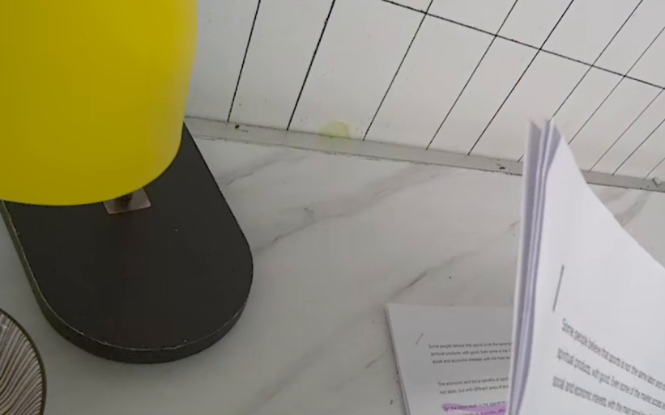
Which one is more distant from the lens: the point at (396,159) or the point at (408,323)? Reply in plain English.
The point at (396,159) lies farther out.
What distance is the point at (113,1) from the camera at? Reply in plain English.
About 0.172 m.
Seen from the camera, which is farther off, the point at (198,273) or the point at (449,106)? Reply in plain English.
It would be the point at (449,106).
